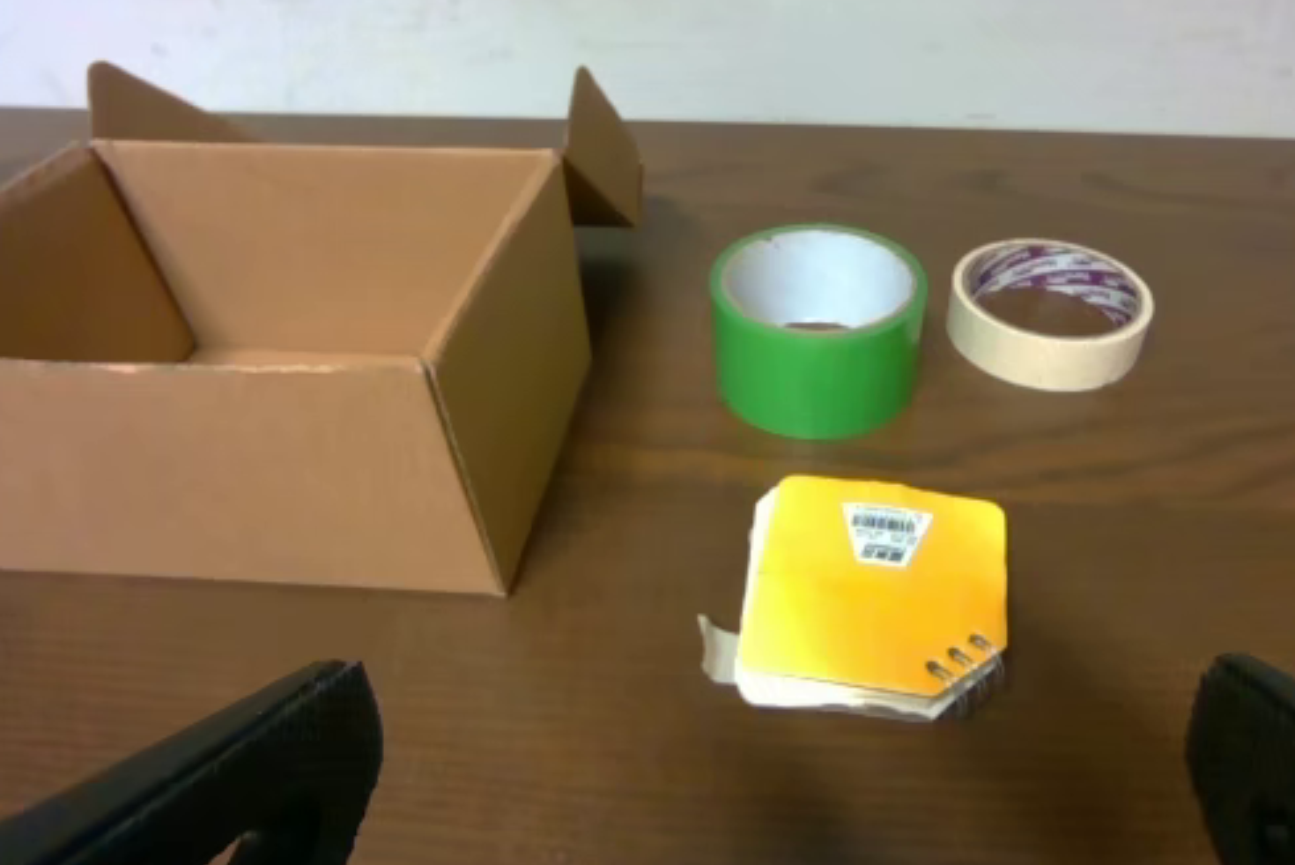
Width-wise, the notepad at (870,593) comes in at 8.2 centimetres.
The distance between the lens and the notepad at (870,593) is 27.1 centimetres.
